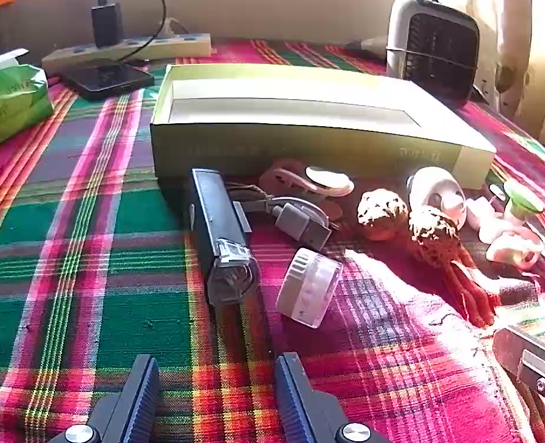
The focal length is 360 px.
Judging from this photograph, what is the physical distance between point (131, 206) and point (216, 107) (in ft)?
0.497

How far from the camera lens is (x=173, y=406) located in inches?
4.24

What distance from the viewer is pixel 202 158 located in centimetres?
20.9

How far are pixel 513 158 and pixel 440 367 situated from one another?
31.9 centimetres

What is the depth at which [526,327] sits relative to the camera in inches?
6.02

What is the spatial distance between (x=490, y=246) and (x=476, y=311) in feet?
0.168

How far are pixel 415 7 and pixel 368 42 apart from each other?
25.3 centimetres

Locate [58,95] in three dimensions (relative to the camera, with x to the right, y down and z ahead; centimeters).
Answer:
(-23.7, -15.5, 34.7)

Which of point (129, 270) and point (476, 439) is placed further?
point (129, 270)

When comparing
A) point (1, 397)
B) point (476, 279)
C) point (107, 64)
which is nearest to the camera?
point (1, 397)

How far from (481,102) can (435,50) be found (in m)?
0.220

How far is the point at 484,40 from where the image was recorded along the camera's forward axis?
1.747ft

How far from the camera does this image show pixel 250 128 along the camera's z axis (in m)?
0.201

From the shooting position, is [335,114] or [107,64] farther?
[107,64]

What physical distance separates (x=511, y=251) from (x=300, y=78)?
0.237 m

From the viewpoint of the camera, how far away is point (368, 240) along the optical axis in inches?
7.44

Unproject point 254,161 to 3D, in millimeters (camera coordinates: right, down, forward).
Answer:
(-10, -36, 214)

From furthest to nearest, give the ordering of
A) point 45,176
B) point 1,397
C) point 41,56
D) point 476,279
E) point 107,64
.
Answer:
point 41,56
point 107,64
point 45,176
point 476,279
point 1,397

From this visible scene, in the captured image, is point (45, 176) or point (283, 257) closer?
point (283, 257)

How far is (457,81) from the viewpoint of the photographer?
15.21 inches

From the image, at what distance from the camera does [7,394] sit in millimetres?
97

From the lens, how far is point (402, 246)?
18.9 centimetres

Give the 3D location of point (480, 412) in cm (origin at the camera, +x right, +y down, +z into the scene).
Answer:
(8.9, 7.2, 11.5)
